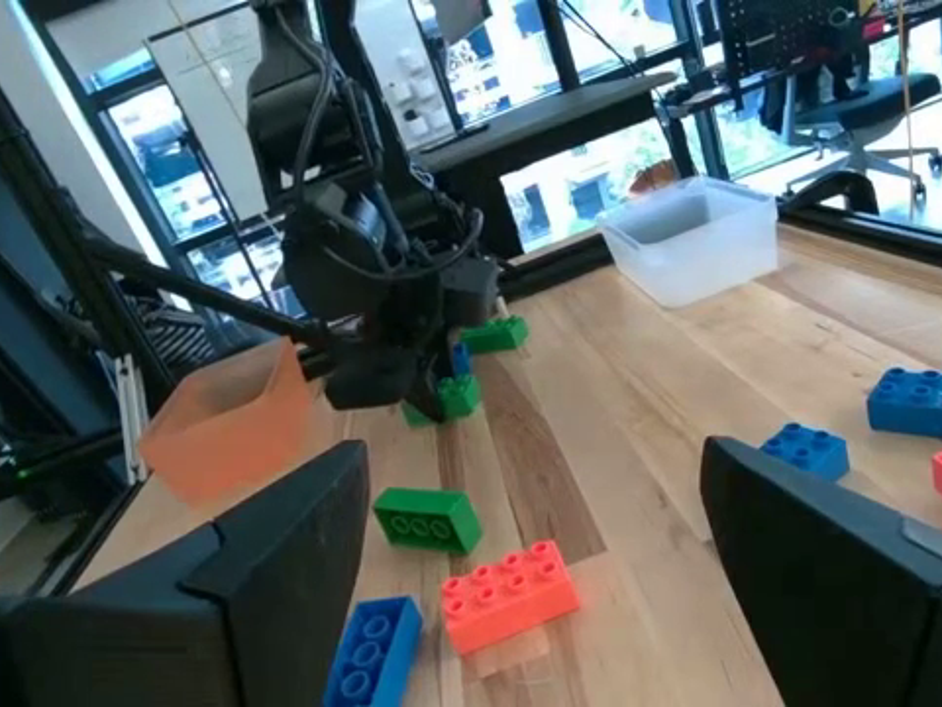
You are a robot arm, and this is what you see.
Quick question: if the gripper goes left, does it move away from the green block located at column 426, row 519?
no
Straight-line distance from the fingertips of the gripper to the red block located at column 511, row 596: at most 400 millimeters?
yes
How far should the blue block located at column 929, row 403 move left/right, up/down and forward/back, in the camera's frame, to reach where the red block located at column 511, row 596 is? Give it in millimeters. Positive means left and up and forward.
217, -92, -16
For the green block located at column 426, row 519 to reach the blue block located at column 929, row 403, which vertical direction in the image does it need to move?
up
